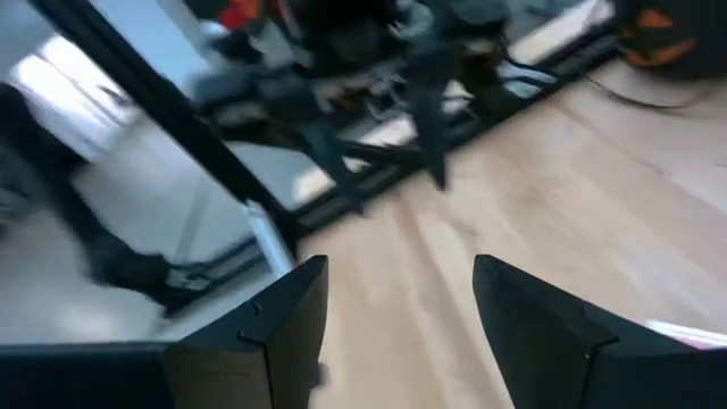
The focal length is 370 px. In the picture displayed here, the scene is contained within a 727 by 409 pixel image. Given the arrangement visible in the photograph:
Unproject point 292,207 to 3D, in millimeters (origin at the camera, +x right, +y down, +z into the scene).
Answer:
(-123, -1, 625)

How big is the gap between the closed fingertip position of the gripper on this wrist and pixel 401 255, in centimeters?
35.6

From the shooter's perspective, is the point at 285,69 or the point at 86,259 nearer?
the point at 285,69

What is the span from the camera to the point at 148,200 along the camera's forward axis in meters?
3.900

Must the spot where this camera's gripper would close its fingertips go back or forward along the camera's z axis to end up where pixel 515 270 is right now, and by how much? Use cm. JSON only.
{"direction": "back", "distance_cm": 1.8}

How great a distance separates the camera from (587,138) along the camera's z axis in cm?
43.1

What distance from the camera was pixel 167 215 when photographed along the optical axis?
333.7 cm

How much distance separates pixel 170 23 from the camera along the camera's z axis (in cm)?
438.1

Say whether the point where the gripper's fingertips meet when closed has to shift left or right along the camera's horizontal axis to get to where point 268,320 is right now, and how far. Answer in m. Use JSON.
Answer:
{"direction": "left", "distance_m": 0.028}

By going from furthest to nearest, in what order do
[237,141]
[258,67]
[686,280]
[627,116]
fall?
[627,116]
[686,280]
[237,141]
[258,67]

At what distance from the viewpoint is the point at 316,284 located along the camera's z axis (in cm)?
8.6

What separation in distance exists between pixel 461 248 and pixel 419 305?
81mm

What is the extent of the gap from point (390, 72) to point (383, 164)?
332mm

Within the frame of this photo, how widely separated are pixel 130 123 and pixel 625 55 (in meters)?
5.557

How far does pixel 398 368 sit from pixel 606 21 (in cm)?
55.2

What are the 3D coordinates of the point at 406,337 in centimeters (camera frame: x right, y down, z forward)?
(4.3, 13.5, 38.1)

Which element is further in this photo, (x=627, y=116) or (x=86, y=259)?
(x=86, y=259)

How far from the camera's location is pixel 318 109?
19.8cm

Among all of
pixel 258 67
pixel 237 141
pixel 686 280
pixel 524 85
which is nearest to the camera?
pixel 258 67

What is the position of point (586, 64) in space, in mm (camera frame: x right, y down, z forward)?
(306, -198, 503)

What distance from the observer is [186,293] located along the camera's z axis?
0.632 m

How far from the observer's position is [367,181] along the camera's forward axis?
57.8cm

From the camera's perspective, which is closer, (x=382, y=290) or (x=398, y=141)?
(x=382, y=290)

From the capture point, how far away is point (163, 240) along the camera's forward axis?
9.927 feet

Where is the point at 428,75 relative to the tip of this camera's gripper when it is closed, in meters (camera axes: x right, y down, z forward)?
(0.025, -0.091, 0.093)

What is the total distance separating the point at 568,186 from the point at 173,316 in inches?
25.32

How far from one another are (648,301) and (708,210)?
0.333 feet
